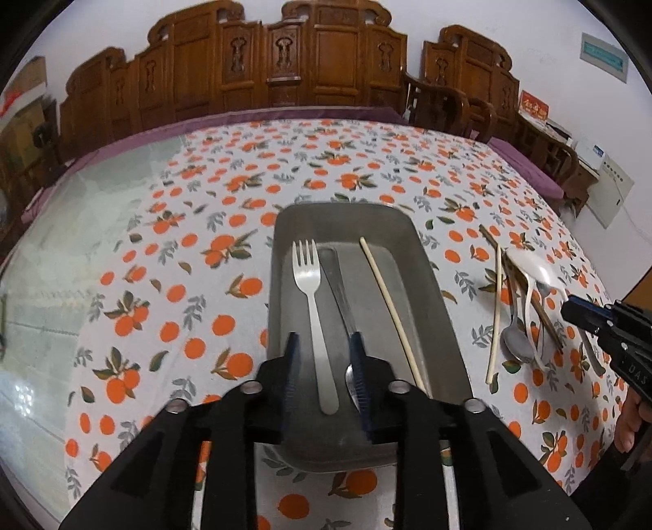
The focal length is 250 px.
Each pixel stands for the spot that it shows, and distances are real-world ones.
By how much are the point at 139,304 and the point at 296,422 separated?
193 millimetres

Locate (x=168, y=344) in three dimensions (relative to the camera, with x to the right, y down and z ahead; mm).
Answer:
(-139, 59, 185)

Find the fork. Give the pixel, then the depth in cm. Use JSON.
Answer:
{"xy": [312, 294], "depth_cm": 22.1}

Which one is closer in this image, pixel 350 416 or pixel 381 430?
pixel 381 430

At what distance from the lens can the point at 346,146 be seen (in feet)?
1.42

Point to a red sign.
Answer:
(534, 105)

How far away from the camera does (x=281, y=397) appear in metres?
0.08

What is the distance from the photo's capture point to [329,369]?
0.18 metres

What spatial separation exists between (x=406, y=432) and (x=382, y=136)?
566 mm

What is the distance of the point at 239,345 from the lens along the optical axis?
19.2cm

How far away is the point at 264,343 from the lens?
0.642 ft

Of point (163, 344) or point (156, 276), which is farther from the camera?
point (156, 276)

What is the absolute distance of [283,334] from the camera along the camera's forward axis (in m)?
0.20

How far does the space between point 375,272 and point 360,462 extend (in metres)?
0.17

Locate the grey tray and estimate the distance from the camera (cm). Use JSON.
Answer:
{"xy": [424, 261], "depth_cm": 19.5}

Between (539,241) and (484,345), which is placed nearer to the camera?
(484,345)

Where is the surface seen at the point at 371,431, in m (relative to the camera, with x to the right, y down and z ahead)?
(0.014, 0.047, 0.065)

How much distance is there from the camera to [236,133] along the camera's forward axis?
465 mm

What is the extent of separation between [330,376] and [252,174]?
0.31 metres

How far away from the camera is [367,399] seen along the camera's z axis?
0.08 m

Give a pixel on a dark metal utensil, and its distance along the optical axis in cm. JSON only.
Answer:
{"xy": [336, 281], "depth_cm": 23.4}
